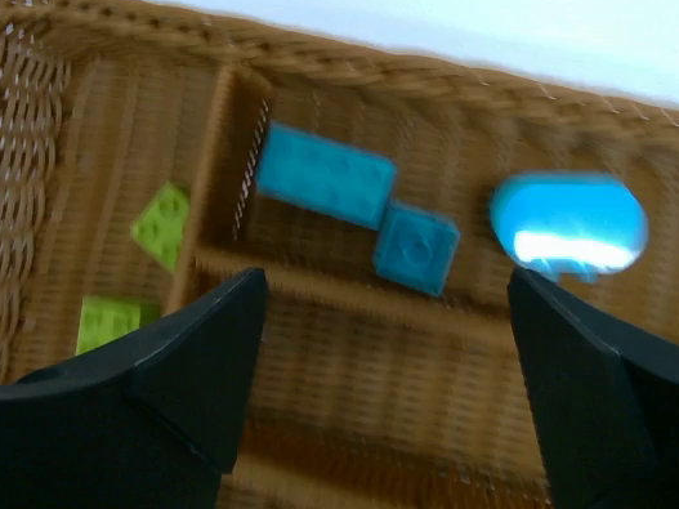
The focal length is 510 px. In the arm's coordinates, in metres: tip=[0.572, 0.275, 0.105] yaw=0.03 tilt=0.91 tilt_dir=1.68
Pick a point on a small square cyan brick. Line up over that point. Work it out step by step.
Small square cyan brick: at (415, 250)
Spot straight below the gripper: (408, 262)
Offset right in the image ≈ 0.003 m
Offset up in the image ≈ 0.006 m
Image right, in the arm's axes = (cos(yaw), sin(yaw)) = (cos(0.03), sin(0.03)) = (1.000, 0.030)
Image up, in the arm's axes = (-sin(yaw), cos(yaw)) = (-0.030, 1.000)
Move = offset right · image right + offset up · image up = 0.003 · (1.000, 0.030) + 0.006 · (-0.030, 1.000) = (0.003, 0.006) m
Goal = tip + move = (0.572, 0.275) + (0.003, 0.006) = (0.575, 0.281) m
Length of the move = √(0.003² + 0.006²) = 0.007 m
Lined up before moving (within 0.02 m)? 0.007 < 0.02, so yes
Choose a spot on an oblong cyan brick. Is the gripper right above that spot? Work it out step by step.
Oblong cyan brick: at (325, 175)
Spot straight below the gripper: (408, 262)
Offset right in the image ≈ -0.040 m
Offset up in the image ≈ 0.041 m
Image right, in the arm's axes = (cos(yaw), sin(yaw)) = (cos(0.03), sin(0.03)) = (1.000, 0.030)
Image up, in the arm's axes = (-sin(yaw), cos(yaw)) = (-0.030, 1.000)
Move = offset right · image right + offset up · image up = -0.040 · (1.000, 0.030) + 0.041 · (-0.030, 1.000) = (-0.041, 0.040) m
Goal = tip + move = (0.572, 0.275) + (-0.041, 0.040) = (0.531, 0.315) m
Length of the move = √((-0.041)² + 0.040²) = 0.057 m
Lined up (within 0.02 m)? 0.057 ≥ 0.02, so no
